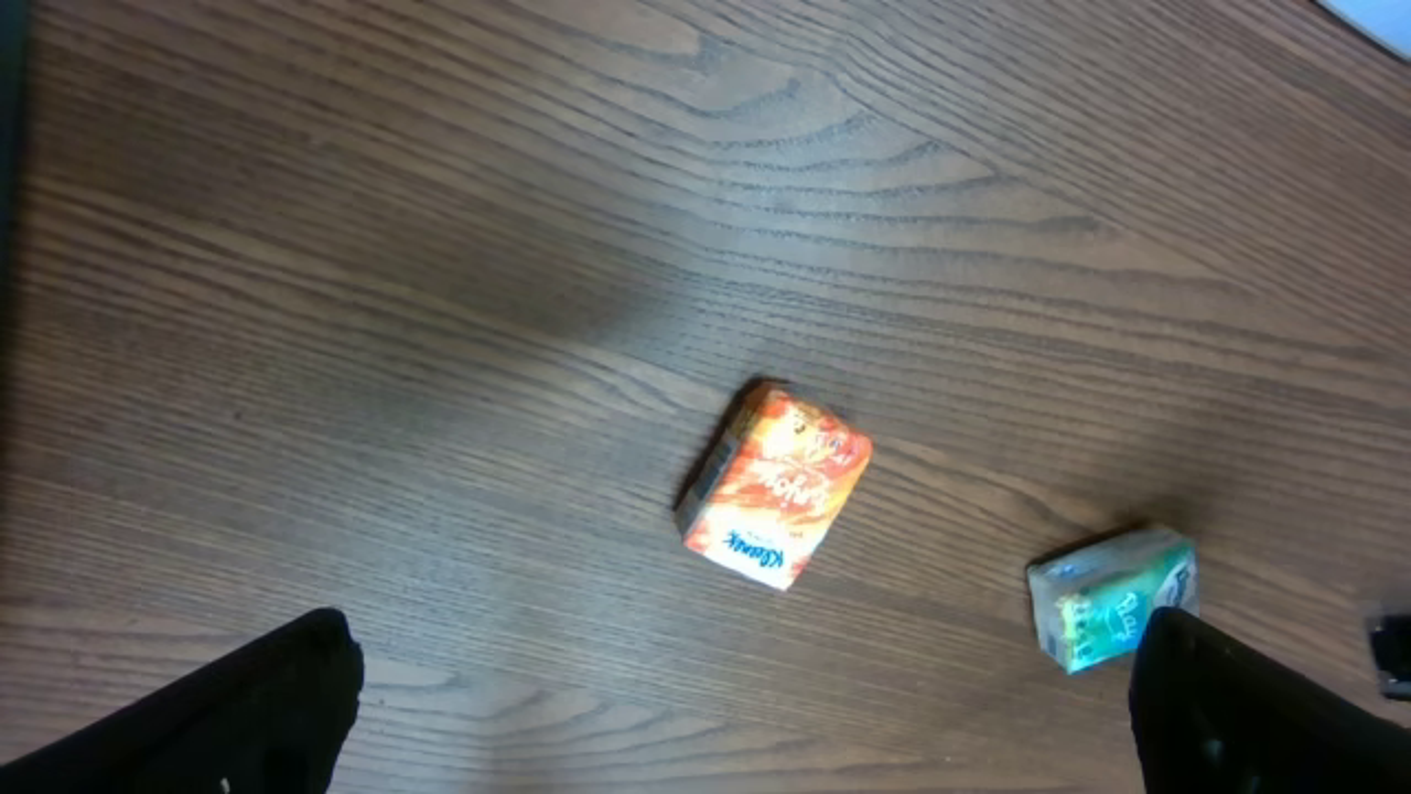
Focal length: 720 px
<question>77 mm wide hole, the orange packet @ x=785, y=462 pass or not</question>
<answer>Yes</answer>
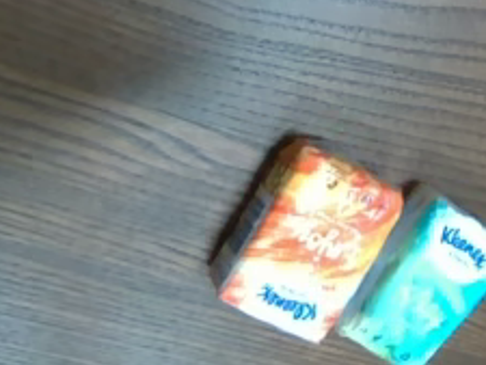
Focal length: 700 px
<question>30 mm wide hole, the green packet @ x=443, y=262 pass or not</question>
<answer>No</answer>
